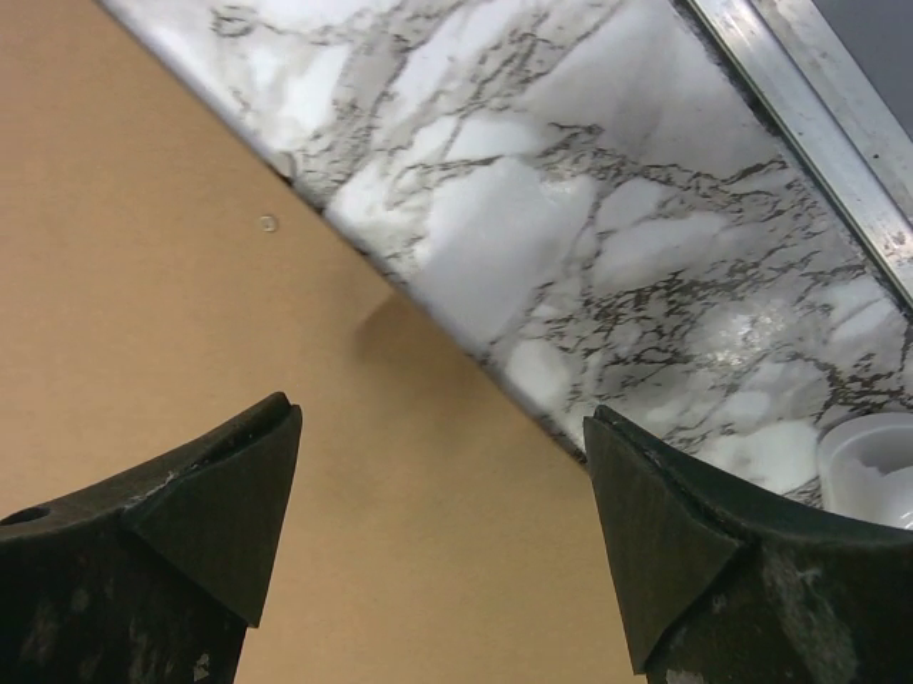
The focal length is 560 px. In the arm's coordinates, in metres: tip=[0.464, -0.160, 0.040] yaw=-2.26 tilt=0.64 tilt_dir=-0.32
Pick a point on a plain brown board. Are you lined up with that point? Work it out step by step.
Plain brown board: pixel (442, 555)
Going straight down, the gripper lands at: (461, 390)
Error right in the picture ≈ -0.007 m
Error up in the picture ≈ -0.062 m
Picture right, in the arm's axes = (cos(yaw), sin(yaw)) = (cos(-2.26), sin(-2.26)) = (-0.636, -0.772)
Picture up, in the arm's axes = (-sin(yaw), cos(yaw)) = (0.772, -0.636)
Move = error right × picture right + error up × picture up = -0.007 × (-0.636, -0.772) + (-0.062) × (0.772, -0.636) = (-0.043, 0.045) m
Target = tip + move = (0.464, -0.160) + (-0.043, 0.045) = (0.421, -0.115) m
Distance to move = √((-0.043)² + 0.045²) = 0.062 m
Lined up (within 0.02 m)? 0.062 ≥ 0.02, so no
